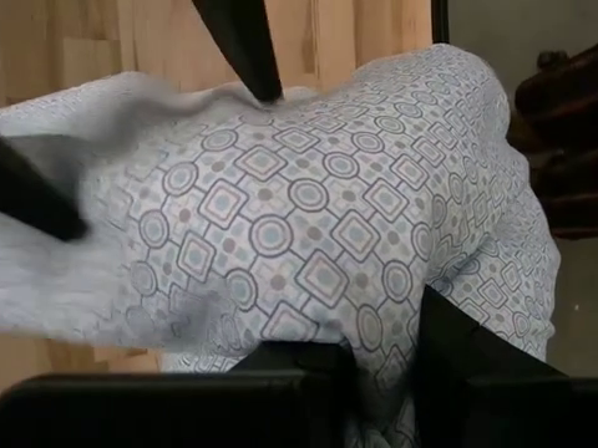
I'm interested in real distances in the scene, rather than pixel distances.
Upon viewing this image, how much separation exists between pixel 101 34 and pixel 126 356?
288 mm

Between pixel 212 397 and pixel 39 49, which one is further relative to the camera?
pixel 39 49

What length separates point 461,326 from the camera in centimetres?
7.1

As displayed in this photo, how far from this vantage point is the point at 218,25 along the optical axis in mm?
111

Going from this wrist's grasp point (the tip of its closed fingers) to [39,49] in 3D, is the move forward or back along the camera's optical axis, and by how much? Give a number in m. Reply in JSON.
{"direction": "forward", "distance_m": 0.245}

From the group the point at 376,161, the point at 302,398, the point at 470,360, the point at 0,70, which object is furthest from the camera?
the point at 0,70

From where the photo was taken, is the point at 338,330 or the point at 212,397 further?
the point at 338,330

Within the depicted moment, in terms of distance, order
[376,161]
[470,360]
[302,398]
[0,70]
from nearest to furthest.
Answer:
[302,398], [470,360], [376,161], [0,70]

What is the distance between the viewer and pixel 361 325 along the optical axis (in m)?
0.071

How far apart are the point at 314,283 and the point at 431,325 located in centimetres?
2.3

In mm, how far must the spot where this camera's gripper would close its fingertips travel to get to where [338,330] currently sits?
41

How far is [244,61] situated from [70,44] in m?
0.326

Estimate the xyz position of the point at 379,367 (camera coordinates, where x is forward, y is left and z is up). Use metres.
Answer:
(0.074, -0.015, -0.027)

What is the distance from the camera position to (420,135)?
0.326ft

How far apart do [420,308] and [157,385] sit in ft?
0.184

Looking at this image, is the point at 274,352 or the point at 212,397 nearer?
the point at 212,397

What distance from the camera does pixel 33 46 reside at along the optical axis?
0.352m

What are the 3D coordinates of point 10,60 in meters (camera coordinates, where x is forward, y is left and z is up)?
(0.348, 0.234, 0.134)

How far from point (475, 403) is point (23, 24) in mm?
432

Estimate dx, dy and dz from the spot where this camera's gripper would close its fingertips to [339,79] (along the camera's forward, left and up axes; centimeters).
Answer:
(32.0, -2.4, 17.5)

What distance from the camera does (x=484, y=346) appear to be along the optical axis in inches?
2.52

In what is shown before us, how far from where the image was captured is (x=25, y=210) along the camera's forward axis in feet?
0.307

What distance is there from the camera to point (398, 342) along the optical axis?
0.244 feet

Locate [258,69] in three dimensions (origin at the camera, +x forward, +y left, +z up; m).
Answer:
(0.111, 0.011, 0.042)

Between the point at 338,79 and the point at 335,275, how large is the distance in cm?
39.2

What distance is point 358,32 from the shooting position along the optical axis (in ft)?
1.416
